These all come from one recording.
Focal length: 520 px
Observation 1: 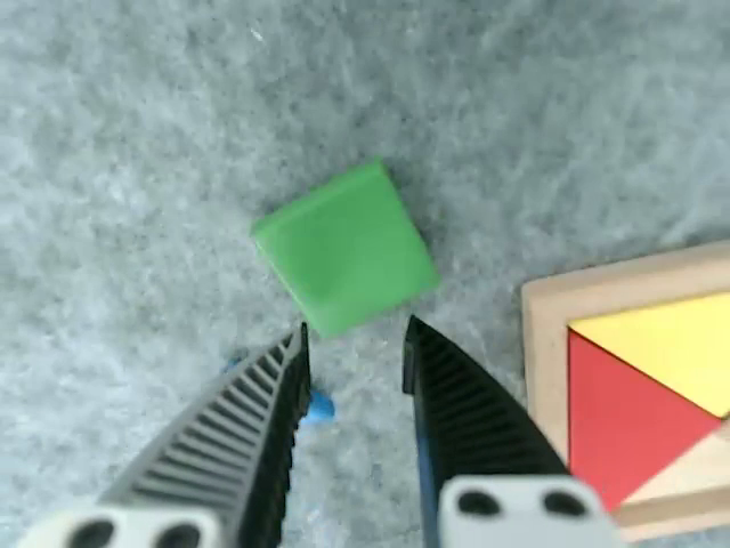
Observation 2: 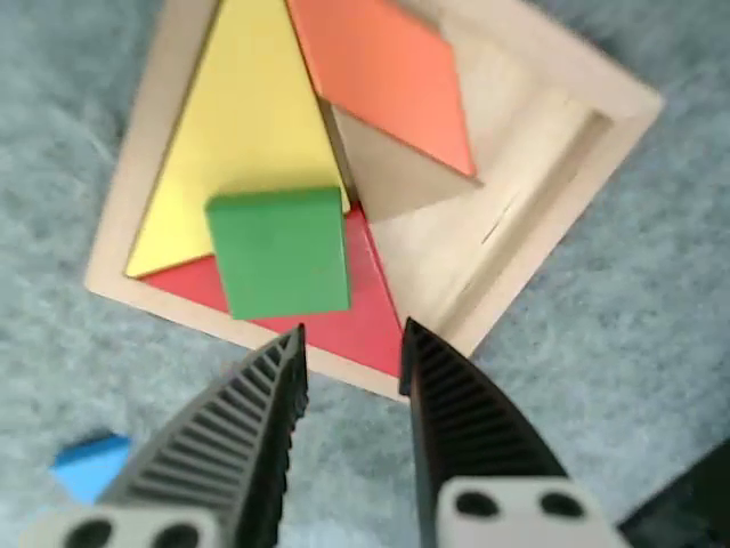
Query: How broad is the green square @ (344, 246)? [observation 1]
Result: 3.8 cm
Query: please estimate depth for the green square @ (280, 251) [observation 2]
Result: 13.3 cm
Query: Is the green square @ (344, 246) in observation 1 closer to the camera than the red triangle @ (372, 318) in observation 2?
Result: yes
